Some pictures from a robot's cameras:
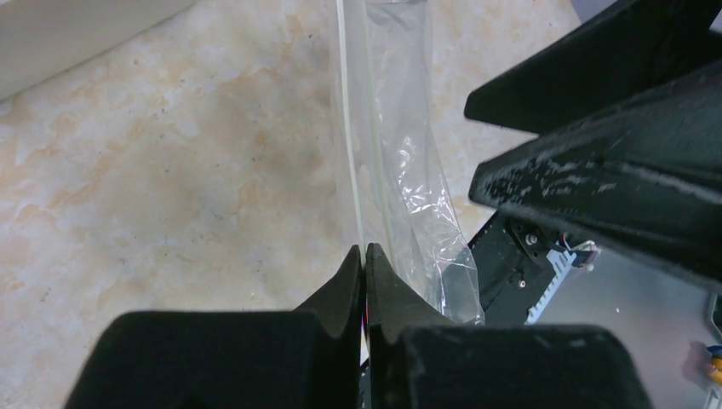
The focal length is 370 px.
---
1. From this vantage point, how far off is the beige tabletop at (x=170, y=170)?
Around 10.6 in.
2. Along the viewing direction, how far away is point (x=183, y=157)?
Around 10.8 in.
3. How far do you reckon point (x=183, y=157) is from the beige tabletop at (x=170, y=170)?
Around 0.5 in.
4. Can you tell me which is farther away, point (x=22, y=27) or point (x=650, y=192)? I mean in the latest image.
Point (x=22, y=27).
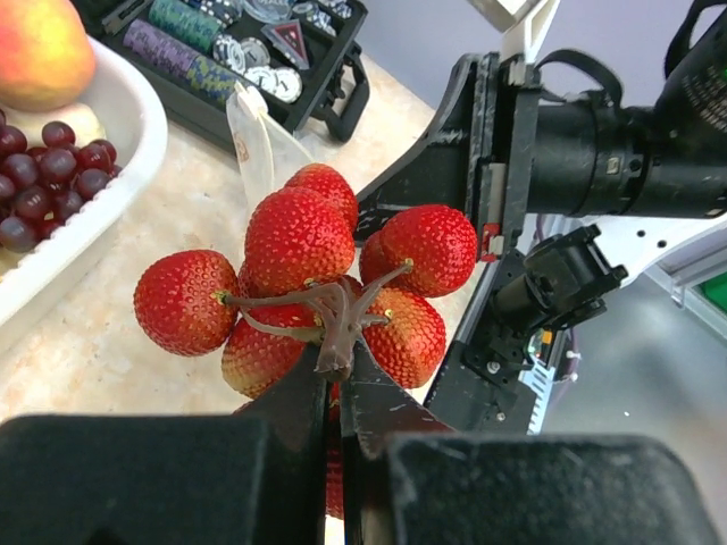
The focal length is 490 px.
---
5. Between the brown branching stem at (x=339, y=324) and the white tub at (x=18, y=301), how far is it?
Around 7.9 in.
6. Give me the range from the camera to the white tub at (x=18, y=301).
Around 9.5 in.
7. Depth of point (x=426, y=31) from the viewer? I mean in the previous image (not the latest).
Around 15.8 in.
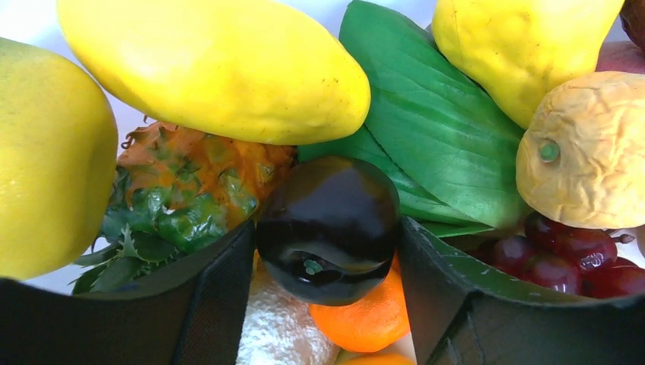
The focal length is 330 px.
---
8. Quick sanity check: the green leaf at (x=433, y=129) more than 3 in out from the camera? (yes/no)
Yes.
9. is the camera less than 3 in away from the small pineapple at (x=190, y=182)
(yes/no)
No.
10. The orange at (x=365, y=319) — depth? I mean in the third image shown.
Around 6.5 in.
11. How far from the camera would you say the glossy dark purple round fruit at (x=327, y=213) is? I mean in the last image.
Around 4.7 in.
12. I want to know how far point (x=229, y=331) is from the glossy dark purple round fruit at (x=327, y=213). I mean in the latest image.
Around 2.0 in.
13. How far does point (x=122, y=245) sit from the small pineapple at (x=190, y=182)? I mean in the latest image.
Around 1.4 in.
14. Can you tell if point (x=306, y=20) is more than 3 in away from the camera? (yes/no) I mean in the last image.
Yes.
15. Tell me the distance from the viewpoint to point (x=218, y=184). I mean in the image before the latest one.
Around 20.0 in.
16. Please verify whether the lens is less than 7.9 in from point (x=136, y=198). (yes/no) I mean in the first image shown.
No.
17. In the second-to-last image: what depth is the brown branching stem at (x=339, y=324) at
Around 5.3 in.
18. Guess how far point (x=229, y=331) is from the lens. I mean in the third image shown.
Around 4.2 in.
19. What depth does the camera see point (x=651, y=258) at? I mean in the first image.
Around 4.0 in.
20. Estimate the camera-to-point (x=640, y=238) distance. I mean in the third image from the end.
Around 4.1 in.
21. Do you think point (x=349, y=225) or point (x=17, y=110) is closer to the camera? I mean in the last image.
Point (x=17, y=110).
